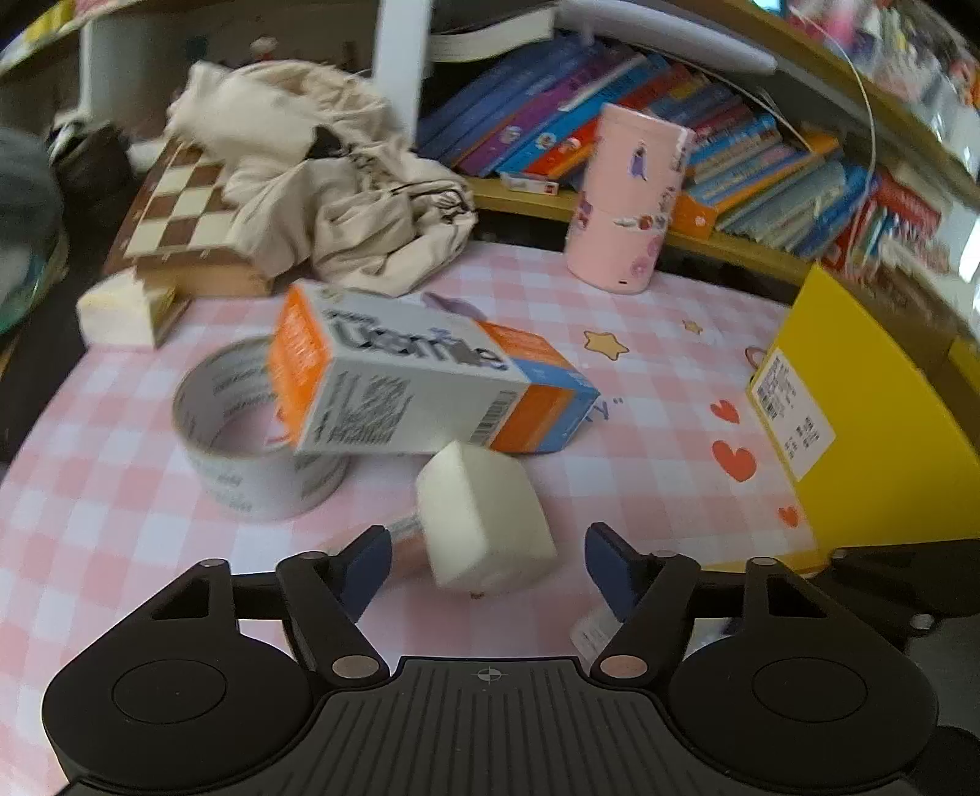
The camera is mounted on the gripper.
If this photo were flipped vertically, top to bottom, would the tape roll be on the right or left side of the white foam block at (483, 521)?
Left
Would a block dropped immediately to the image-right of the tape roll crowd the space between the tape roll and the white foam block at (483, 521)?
Yes
